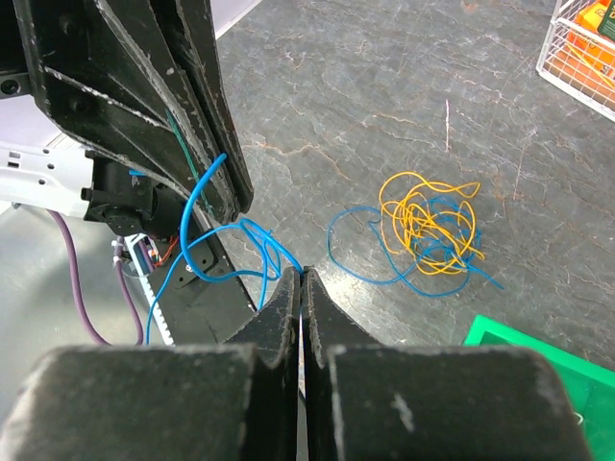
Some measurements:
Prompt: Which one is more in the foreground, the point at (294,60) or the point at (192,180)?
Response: the point at (192,180)

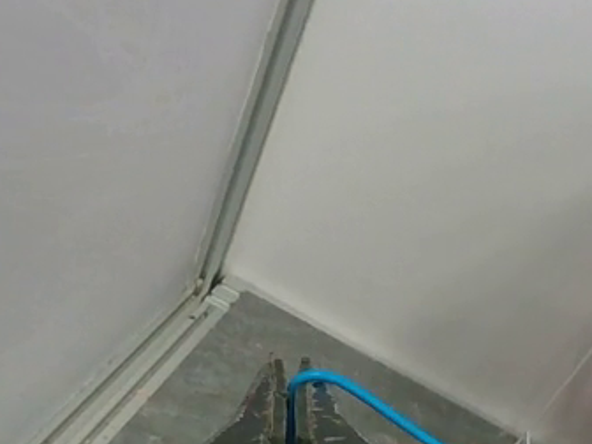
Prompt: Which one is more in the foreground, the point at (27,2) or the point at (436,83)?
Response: the point at (27,2)

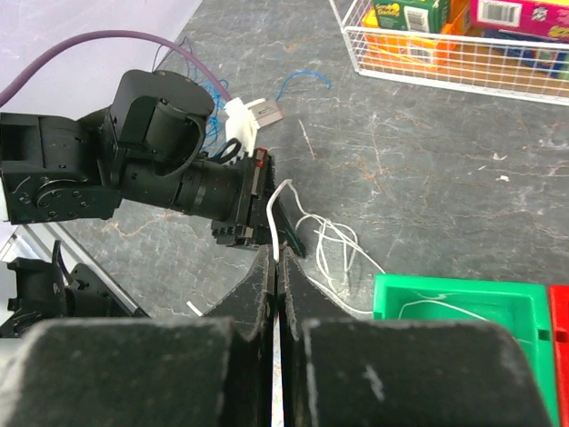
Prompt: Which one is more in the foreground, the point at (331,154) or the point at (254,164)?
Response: the point at (254,164)

